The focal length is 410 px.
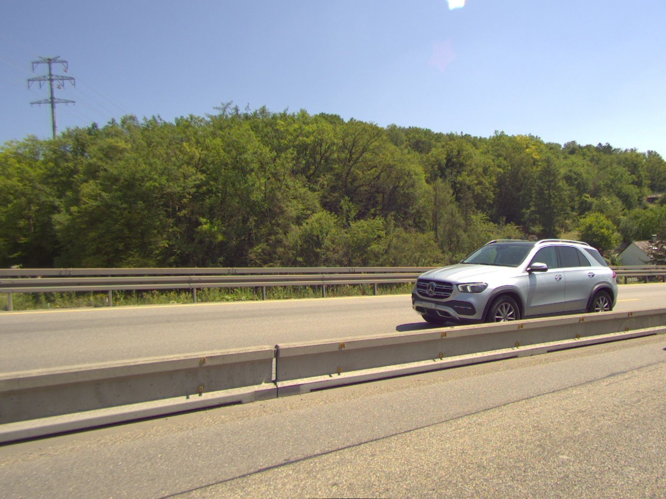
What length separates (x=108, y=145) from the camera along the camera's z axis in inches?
2376

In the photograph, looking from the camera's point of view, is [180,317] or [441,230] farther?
[441,230]

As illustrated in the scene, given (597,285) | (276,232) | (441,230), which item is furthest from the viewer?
(441,230)

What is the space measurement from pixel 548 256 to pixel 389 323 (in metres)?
4.06

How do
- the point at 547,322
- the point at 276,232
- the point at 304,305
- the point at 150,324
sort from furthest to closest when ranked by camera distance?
the point at 276,232 > the point at 304,305 > the point at 150,324 > the point at 547,322

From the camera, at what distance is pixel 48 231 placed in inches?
2662

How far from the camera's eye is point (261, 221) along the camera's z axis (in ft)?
186

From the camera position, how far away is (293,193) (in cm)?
6239

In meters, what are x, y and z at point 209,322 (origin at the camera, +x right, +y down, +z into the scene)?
(-2.40, 1.36, 8.08)

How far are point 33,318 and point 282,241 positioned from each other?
4440cm

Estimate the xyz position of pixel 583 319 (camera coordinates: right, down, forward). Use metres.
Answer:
(4.31, 1.17, 6.85)

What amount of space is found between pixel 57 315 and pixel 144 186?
51312 mm

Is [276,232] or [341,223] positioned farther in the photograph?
[341,223]

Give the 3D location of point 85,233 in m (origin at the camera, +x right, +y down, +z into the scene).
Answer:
(-31.08, -1.87, 53.15)

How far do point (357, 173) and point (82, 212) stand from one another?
38.9m

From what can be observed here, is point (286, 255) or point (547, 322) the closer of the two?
point (547, 322)

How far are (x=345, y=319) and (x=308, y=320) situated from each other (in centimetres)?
78

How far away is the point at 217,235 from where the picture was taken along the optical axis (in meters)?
54.3

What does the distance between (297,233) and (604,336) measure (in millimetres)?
45369

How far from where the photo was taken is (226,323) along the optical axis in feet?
26.5

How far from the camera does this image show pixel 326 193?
2705 inches

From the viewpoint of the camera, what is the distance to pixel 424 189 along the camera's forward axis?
70.4 m

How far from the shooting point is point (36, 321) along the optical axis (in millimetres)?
7874
